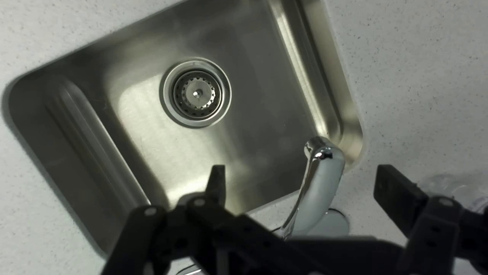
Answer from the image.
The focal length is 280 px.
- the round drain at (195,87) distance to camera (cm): 49.0
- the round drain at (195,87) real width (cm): 12.1
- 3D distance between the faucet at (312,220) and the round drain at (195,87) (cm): 31.8
